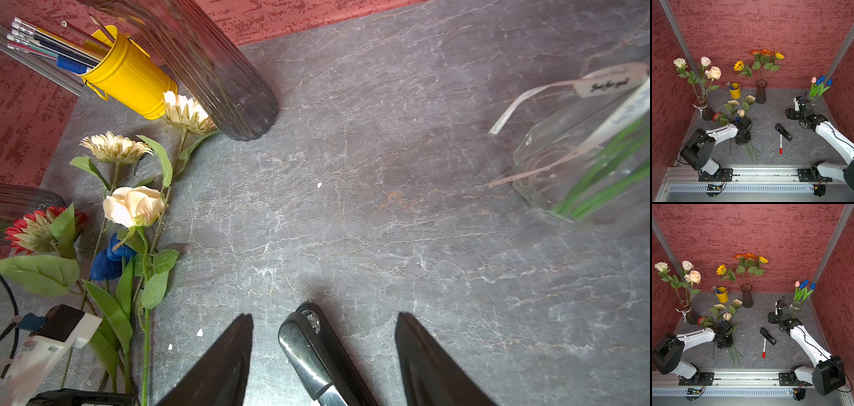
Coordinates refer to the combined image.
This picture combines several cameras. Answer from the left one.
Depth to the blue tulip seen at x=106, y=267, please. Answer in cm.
35.1 cm
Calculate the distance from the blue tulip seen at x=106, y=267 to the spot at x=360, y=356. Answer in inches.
15.5 in
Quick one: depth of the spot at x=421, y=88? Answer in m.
0.313 m
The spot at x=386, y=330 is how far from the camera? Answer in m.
0.242 m
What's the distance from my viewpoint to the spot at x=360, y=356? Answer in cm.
24.2 cm
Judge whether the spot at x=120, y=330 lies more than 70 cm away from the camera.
no
